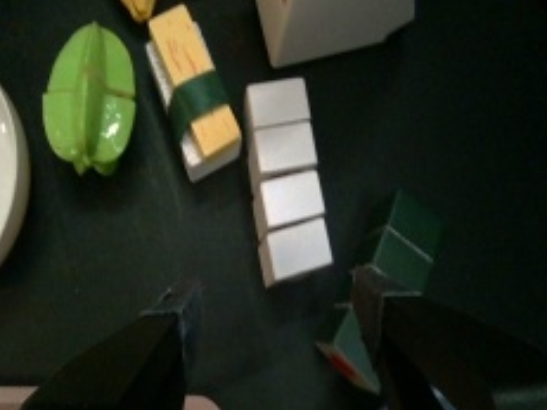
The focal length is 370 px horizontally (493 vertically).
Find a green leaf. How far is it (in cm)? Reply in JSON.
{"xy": [88, 93], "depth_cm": 19.9}
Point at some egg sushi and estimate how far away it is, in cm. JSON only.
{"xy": [188, 88], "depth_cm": 22.0}
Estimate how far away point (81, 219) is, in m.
0.228
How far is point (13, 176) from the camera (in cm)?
20.3
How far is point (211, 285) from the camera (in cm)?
23.3
